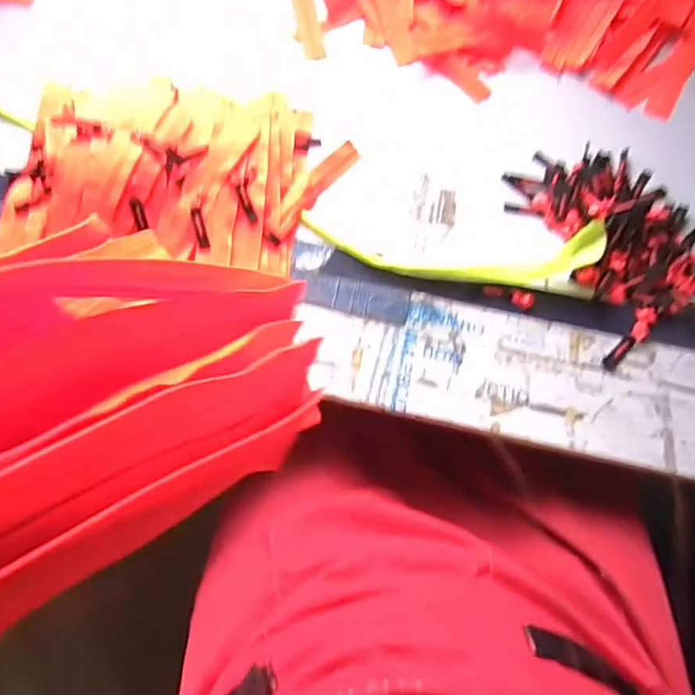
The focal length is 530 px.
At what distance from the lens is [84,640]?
1.08 meters

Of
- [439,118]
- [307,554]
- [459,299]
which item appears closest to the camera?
[307,554]

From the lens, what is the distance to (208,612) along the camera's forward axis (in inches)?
21.78

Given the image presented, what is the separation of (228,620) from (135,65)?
63.7 cm

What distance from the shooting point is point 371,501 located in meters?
0.57

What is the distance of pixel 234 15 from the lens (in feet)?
2.24

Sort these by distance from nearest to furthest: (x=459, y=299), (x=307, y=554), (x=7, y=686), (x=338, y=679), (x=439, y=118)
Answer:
1. (x=338, y=679)
2. (x=307, y=554)
3. (x=459, y=299)
4. (x=439, y=118)
5. (x=7, y=686)

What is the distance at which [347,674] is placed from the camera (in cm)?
42.9

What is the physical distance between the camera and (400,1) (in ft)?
2.18

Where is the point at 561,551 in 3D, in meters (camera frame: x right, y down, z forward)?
(0.203, 0.183, 0.563)

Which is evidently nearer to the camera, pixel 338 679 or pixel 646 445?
pixel 338 679

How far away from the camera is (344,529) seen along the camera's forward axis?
1.799 ft

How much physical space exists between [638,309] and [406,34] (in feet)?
1.50

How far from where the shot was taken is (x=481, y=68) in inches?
26.11

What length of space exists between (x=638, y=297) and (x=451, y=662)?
400 millimetres

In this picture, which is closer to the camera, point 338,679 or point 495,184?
point 338,679

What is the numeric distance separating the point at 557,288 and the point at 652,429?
0.530 ft

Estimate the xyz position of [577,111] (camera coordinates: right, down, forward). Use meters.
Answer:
(0.296, -0.308, 0.648)

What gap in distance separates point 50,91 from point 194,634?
62.5 cm

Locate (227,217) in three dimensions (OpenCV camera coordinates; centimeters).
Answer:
(-12.9, -14.4, 55.3)

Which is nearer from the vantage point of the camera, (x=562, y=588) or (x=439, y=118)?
(x=562, y=588)

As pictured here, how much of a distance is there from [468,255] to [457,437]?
19.5 cm

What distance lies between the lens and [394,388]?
0.56 m
